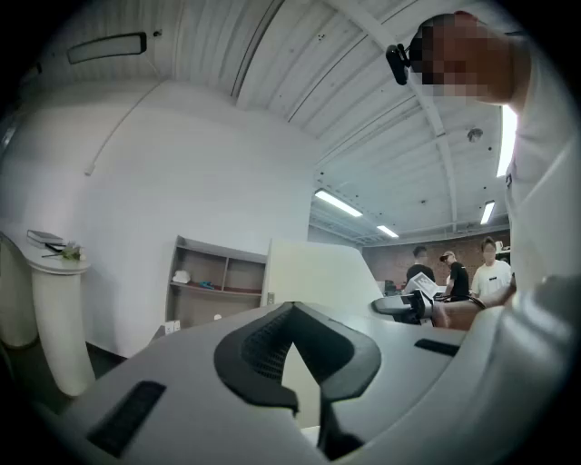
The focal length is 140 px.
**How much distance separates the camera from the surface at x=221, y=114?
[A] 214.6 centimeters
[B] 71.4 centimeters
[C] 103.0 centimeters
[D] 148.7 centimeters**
[C]

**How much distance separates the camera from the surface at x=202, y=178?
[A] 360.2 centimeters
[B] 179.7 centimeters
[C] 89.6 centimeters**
[C]

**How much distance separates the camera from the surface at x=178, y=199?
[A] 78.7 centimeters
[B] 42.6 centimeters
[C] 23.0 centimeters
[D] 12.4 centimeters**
[A]

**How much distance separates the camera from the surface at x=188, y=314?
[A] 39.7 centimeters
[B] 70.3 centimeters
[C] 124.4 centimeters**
[B]

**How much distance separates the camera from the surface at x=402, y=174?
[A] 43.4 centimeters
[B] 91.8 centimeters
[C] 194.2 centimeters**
[C]

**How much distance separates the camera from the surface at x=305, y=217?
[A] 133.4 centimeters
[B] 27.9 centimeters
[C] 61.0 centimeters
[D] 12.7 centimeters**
[A]

